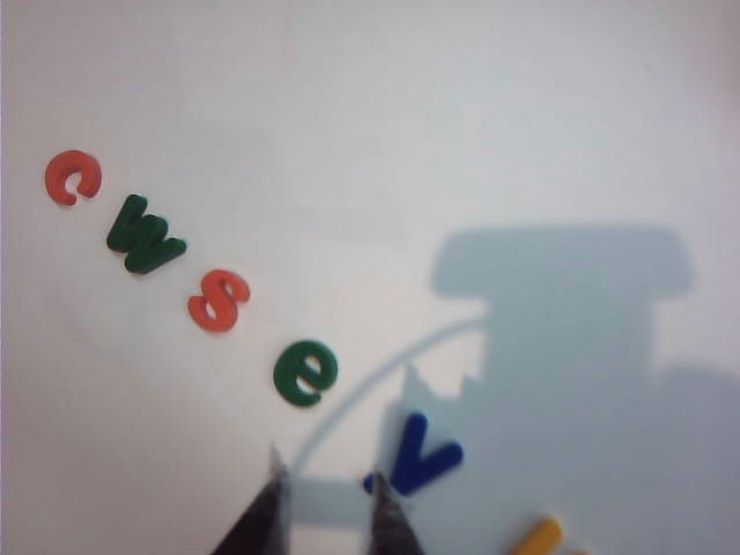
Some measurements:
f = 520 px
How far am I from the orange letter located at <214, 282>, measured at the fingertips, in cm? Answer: 13.0 cm
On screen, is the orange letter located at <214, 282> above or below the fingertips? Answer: above
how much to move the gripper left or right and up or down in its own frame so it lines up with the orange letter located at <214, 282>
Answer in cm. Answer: left 5.7 cm / down 2.9 cm
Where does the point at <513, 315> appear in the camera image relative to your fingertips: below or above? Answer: above
